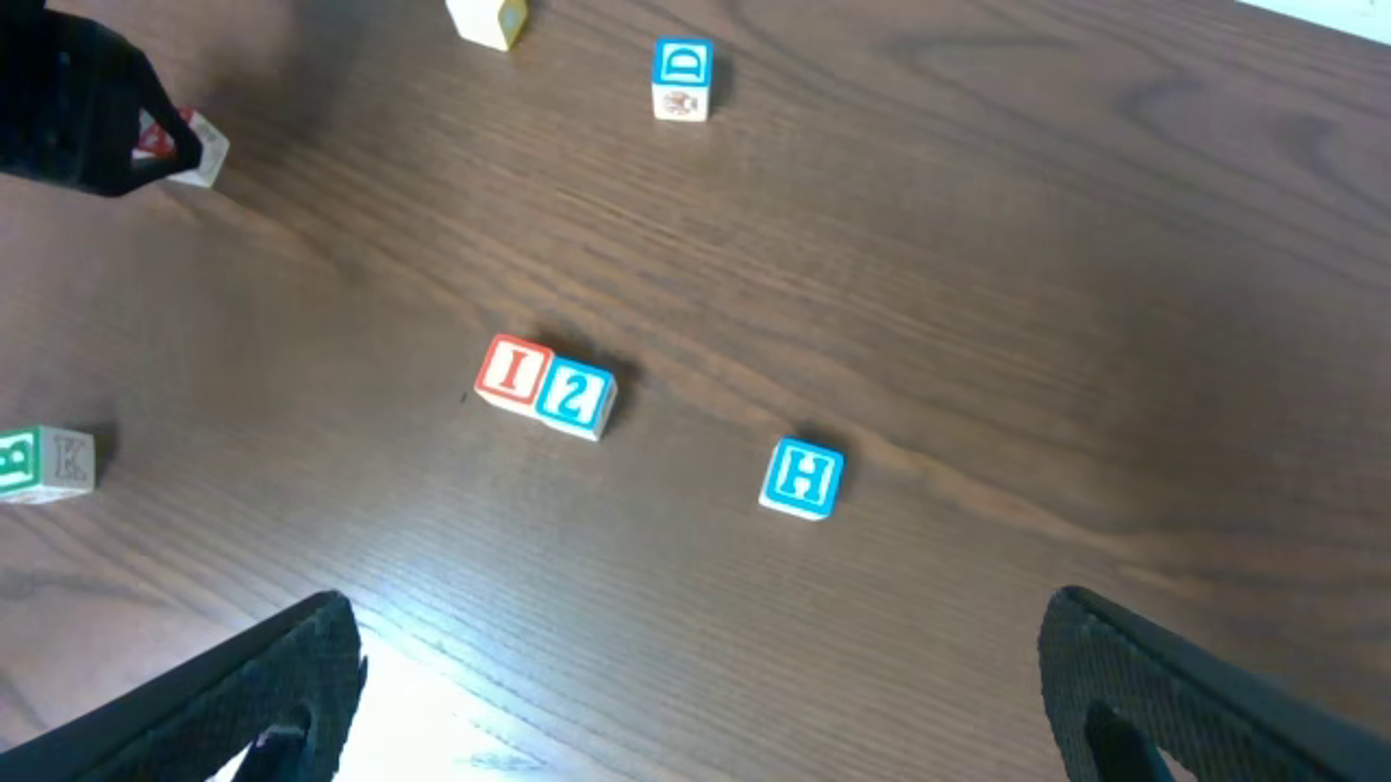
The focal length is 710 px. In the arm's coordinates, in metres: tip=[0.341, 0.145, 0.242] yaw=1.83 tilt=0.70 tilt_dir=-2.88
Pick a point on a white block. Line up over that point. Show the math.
White block: pixel (46, 455)
Where the gripper would land: (693, 604)
Error right in the image ≈ -0.305 m
Error up in the image ≈ 0.066 m
Image right, in the arm's axes = (cos(yaw), sin(yaw)) = (cos(1.83), sin(1.83)) = (-0.256, 0.967)
Image up, in the arm's axes = (-sin(yaw), cos(yaw)) = (-0.967, -0.256)
Move = error right × image right + error up × image up = -0.305 × (-0.256, 0.967) + 0.066 × (-0.967, -0.256) = (0.014, -0.312) m
Goal = tip + move = (0.341, 0.145) + (0.014, -0.312) = (0.355, -0.167) m
Length of the move = √(0.014² + (-0.312)²) = 0.312 m
Already lined up (within 0.02 m)? 0.312 ≥ 0.02, so no
